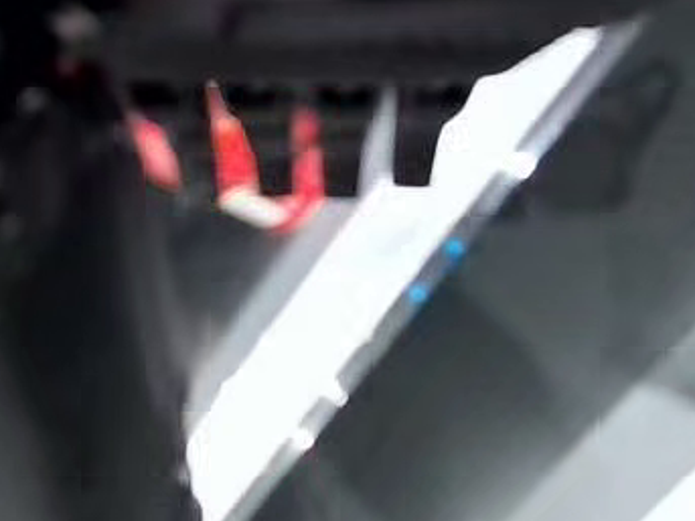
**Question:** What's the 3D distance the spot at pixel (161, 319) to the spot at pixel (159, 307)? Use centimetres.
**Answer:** Approximately 0.2 centimetres.

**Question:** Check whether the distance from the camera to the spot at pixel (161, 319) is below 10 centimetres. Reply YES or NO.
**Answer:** YES.

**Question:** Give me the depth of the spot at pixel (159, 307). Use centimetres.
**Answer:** About 7.8 centimetres from the camera.

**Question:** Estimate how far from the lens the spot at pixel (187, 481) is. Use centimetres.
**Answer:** That's 9.4 centimetres.

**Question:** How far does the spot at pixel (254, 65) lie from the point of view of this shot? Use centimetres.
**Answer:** About 6.3 centimetres from the camera.

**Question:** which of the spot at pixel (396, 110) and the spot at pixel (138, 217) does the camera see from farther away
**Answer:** The farther one is the spot at pixel (396, 110).

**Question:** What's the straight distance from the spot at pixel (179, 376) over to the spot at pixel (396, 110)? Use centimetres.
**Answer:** Roughly 5.0 centimetres.

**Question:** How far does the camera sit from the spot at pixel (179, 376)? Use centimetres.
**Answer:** The depth is 8.7 centimetres.

